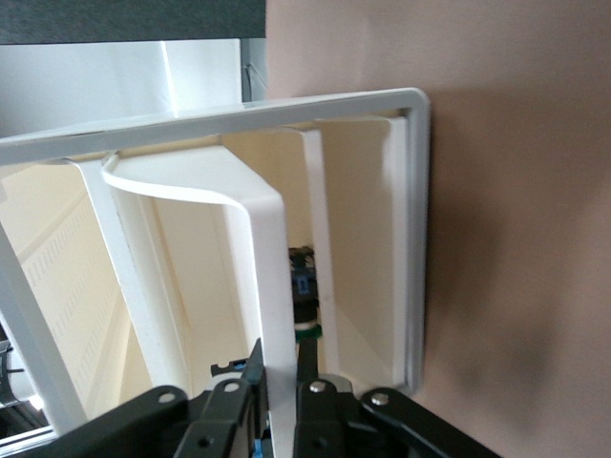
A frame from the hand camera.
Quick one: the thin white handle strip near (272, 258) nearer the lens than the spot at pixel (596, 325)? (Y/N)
Y.

